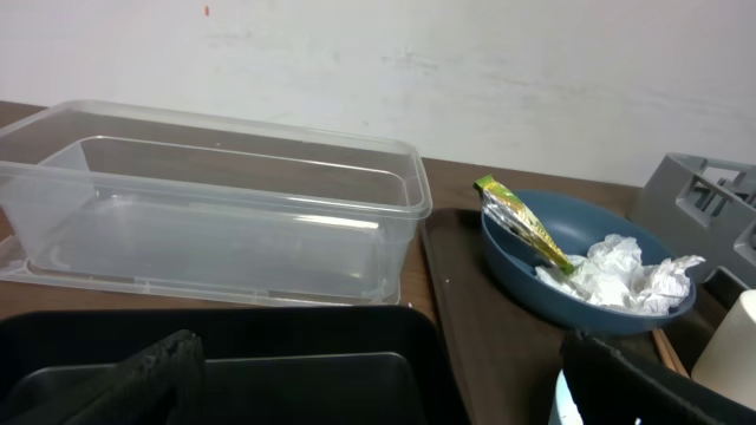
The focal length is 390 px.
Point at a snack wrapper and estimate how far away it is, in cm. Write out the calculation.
Location: (504, 208)
Edges: (476, 185), (568, 258)
Apparent size = sqrt((568 - 476)^2 + (258 - 185)^2) = 117 px
Real size ≈ 11.7 cm
Distance from the camera = focal length * real size / apparent size = 390 * 11.7 / 117 = 39.0 cm
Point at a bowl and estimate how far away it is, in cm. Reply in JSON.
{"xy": [579, 222], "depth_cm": 45.1}
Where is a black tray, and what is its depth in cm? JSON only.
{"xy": [343, 365], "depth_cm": 27.3}
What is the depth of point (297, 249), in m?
0.292
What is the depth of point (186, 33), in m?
0.494
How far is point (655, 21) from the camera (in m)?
0.520
